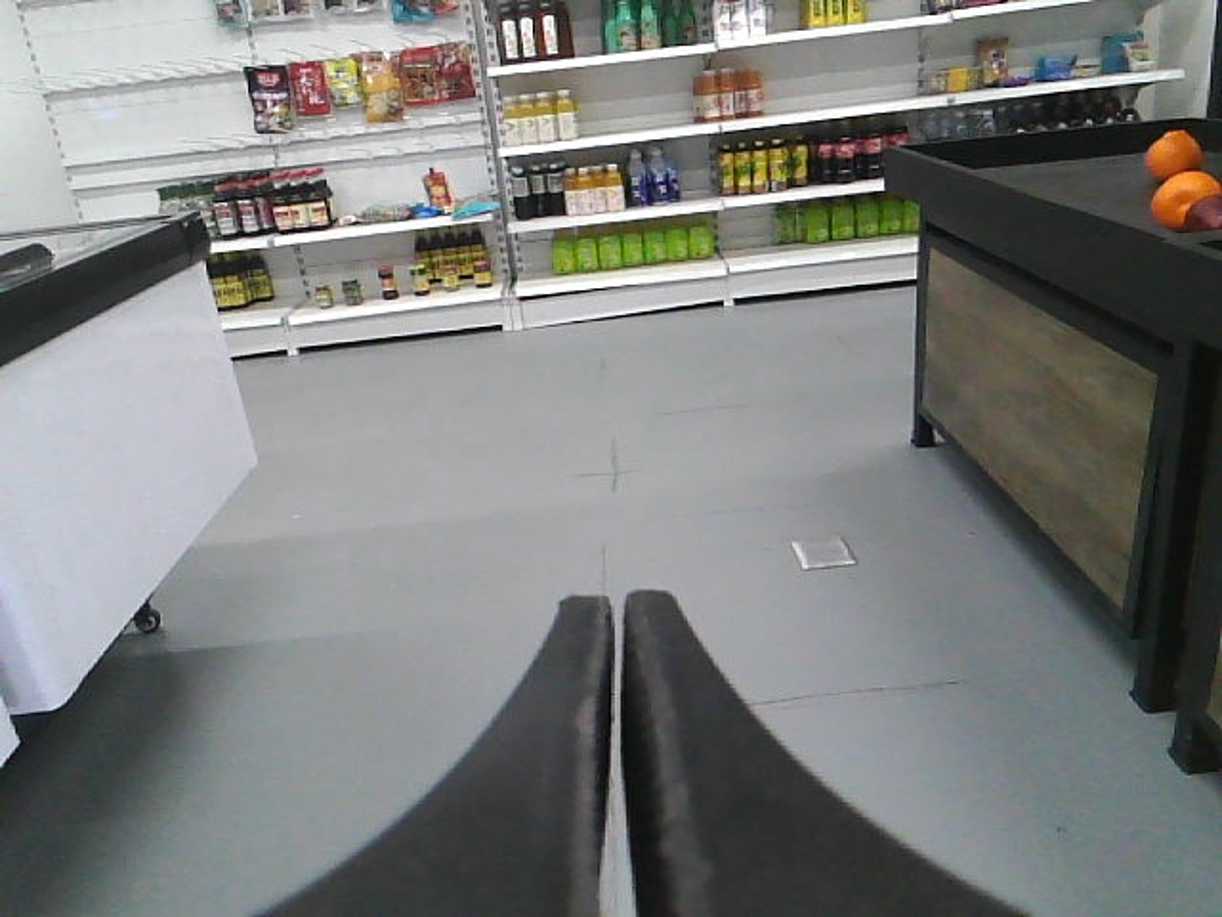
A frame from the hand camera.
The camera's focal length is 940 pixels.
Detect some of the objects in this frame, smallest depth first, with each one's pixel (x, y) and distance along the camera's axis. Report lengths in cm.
1. orange fruit: [1171, 203], 138.8 cm
2. black produce stand: [1070, 342], 154.8 cm
3. orange fruit: [1177, 151], 177.6 cm
4. white store shelf: [352, 232], 379.7 cm
5. white store shelf: [695, 203], 381.4 cm
6. snack bag: [268, 86], 384.1 cm
7. snack bag: [379, 75], 384.8 cm
8. snack bag: [308, 79], 385.0 cm
9. snack bag: [342, 77], 385.1 cm
10. white store shelf: [715, 268], 386.5 cm
11. green bottle: [842, 211], 393.1 cm
12. green bottle: [818, 214], 393.7 cm
13. green bottle: [564, 245], 395.1 cm
14. green bottle: [632, 249], 396.2 cm
15. green bottle: [610, 251], 396.2 cm
16. green bottle: [655, 251], 396.9 cm

